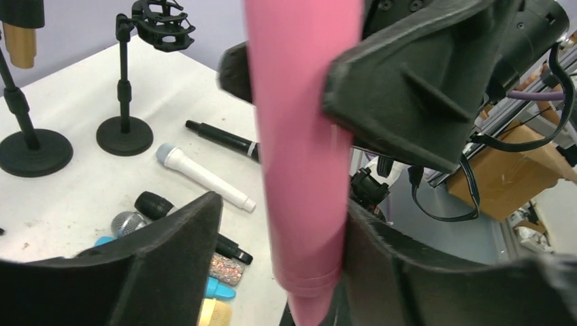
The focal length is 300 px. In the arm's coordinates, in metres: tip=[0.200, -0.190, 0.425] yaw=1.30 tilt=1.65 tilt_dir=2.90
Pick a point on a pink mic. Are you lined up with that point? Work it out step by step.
Pink mic: at (303, 30)
Going straight down, the gripper lands at: (276, 199)
Error right in the image ≈ -0.022 m (as if seen from straight overhead; perspective puts the point's pixel right of the landing spot)
Error up in the image ≈ -0.014 m (as if seen from straight overhead; perspective puts the point's pixel above the landing spot)
Image right, in the arm's axes = (cos(yaw), sin(yaw)) = (cos(1.30), sin(1.30)) = (0.267, 0.964)
Image up, in the arm's axes = (-sin(yaw), cos(yaw)) = (-0.964, 0.267)
Move = error right × image right + error up × image up = -0.022 × (0.267, 0.964) + (-0.014) × (-0.964, 0.267) = (0.008, -0.025) m
Goal = tip + move = (0.200, -0.190) + (0.008, -0.025) = (0.208, -0.215) m
Distance to move = √(0.008² + (-0.025)²) = 0.026 m
Lined up (within 0.02 m)? 0.026 ≥ 0.02, so no
